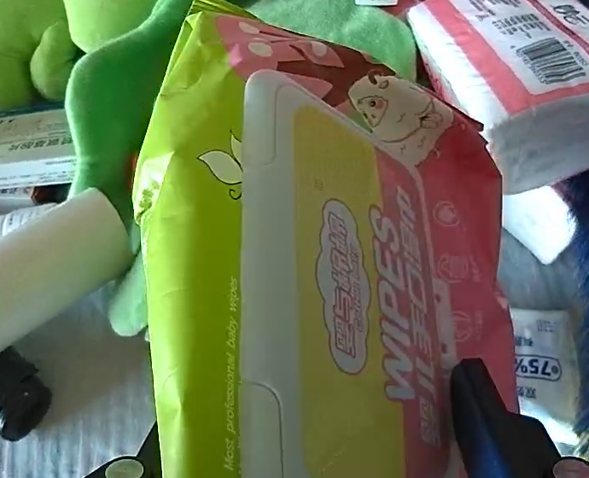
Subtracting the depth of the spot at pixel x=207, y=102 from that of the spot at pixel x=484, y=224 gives 4.0 centimetres.
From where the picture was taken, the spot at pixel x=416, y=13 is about 25.3 centimetres away.
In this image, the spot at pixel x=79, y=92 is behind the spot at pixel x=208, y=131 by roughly 14.4 centimetres.
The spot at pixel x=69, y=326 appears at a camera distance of 25.3 centimetres.
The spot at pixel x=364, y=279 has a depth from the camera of 10.5 centimetres.
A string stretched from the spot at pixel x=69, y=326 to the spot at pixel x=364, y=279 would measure 20.1 centimetres.
